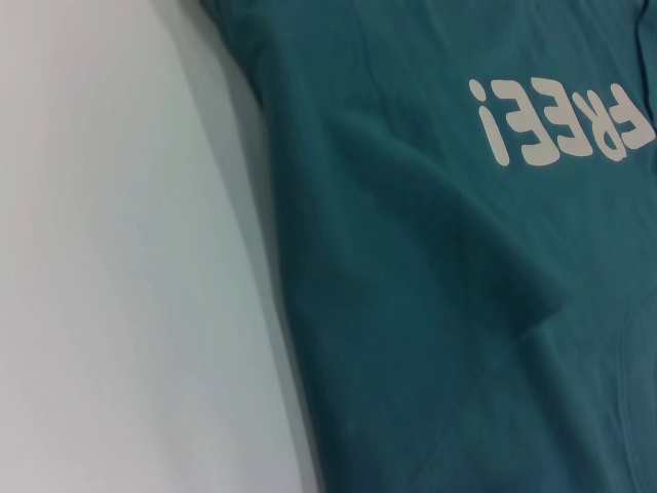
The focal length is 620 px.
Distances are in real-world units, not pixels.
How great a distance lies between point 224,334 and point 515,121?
22.2 cm

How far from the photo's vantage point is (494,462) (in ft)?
0.772

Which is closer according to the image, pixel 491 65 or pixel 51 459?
pixel 51 459

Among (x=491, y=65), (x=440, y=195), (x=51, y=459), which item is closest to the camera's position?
(x=51, y=459)

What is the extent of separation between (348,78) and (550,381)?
0.155 meters

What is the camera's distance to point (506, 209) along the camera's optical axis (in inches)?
12.11

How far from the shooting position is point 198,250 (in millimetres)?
209

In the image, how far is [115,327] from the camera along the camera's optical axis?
7.25 inches

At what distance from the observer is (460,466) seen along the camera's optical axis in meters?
0.226

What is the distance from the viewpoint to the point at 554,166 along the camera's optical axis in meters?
0.349

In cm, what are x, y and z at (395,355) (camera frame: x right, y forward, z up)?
(2.7, 22.5, -3.8)

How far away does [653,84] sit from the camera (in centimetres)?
47.0

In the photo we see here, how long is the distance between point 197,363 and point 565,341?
178mm

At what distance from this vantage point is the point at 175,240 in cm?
20.6

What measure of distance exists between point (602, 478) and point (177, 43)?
0.245 m

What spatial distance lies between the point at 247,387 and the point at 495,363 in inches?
4.08

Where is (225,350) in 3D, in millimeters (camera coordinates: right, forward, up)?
(-31, 200, -32)

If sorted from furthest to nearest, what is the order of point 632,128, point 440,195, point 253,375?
point 632,128, point 440,195, point 253,375

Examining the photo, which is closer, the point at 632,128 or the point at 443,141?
the point at 443,141

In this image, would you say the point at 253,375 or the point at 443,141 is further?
the point at 443,141

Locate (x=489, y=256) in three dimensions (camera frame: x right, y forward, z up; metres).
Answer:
(0.065, 0.244, -0.002)

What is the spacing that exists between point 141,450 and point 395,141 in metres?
0.158

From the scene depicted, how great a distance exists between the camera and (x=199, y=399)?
18.9 centimetres
